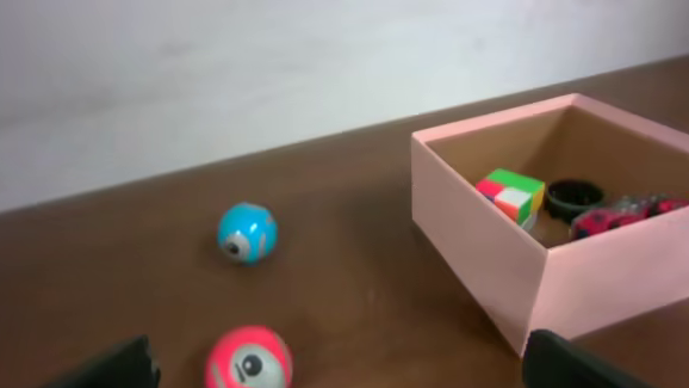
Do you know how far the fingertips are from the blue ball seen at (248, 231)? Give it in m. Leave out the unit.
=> 0.293
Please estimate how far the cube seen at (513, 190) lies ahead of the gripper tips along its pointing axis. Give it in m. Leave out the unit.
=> 0.267
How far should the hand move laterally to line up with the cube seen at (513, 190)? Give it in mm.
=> 160 to the right
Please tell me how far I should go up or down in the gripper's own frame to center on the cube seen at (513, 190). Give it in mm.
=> 67 down
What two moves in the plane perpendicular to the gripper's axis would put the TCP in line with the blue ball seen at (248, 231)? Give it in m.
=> 0.092 to the left / 0.105 down
